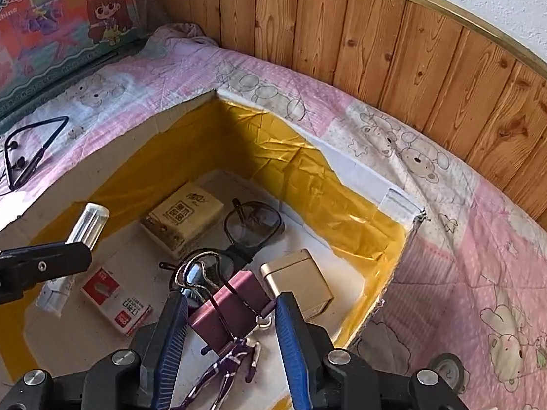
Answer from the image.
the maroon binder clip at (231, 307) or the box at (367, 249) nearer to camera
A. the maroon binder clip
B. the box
A

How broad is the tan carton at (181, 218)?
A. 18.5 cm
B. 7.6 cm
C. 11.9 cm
B

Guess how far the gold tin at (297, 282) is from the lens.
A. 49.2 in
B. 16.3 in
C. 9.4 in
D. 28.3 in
C

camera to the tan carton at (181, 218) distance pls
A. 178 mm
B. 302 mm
B

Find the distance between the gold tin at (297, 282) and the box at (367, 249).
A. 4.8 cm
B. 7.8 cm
B

